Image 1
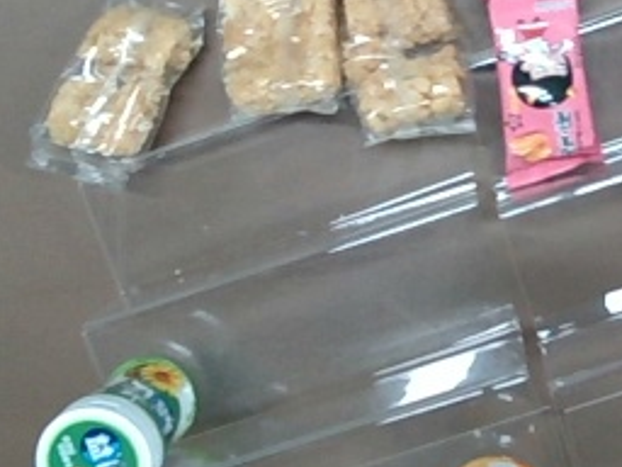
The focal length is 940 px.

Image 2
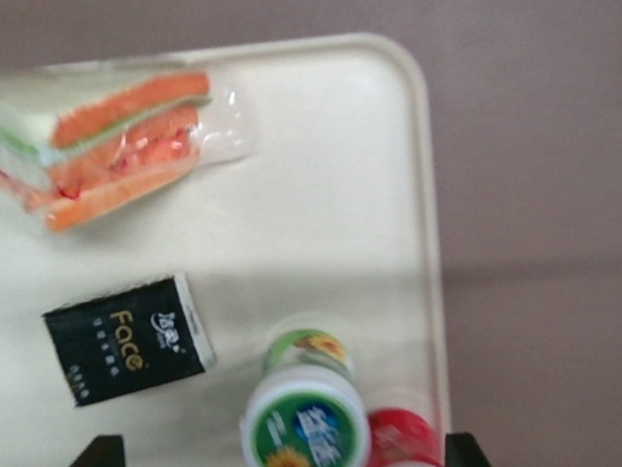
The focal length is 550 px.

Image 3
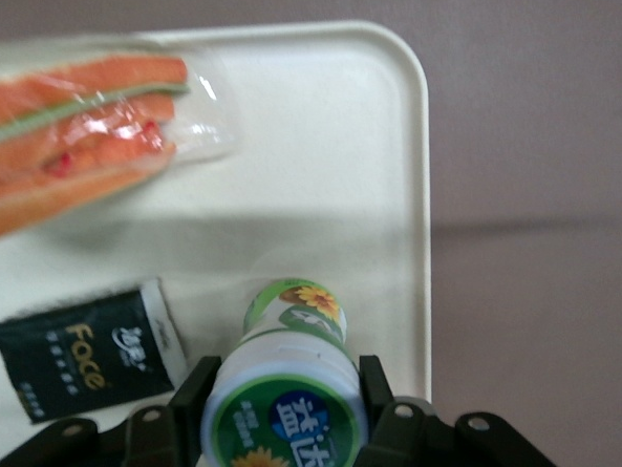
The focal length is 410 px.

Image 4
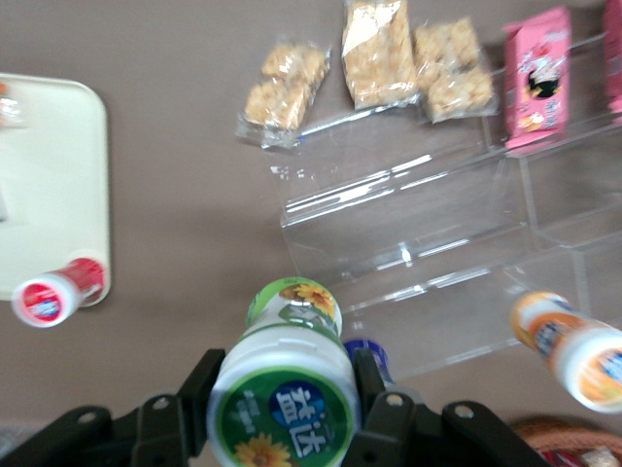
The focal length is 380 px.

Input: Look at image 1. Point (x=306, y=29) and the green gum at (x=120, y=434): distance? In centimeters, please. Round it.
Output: 24 cm.
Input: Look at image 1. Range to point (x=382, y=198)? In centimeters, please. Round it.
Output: 59 cm.
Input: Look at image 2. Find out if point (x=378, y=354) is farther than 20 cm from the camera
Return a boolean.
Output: True
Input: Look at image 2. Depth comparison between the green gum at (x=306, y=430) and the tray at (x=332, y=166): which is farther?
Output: The tray.
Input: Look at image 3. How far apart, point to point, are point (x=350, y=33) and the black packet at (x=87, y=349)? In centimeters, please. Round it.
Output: 19 cm.
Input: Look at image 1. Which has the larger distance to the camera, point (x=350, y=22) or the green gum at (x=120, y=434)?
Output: Point (x=350, y=22).
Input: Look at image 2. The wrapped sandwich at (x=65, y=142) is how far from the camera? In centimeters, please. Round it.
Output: 20 cm.
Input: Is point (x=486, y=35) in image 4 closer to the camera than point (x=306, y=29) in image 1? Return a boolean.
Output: True
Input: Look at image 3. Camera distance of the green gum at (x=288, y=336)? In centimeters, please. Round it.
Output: 13 cm.
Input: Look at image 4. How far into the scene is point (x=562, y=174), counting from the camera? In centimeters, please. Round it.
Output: 44 cm.
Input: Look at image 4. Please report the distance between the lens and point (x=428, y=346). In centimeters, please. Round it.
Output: 49 cm.
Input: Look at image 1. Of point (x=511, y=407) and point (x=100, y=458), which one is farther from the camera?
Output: Point (x=511, y=407).
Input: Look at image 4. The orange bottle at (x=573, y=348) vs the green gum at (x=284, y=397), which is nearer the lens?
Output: The green gum.
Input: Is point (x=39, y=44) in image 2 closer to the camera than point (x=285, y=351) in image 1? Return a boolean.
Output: True
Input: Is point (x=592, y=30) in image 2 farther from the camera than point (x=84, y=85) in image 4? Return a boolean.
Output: False
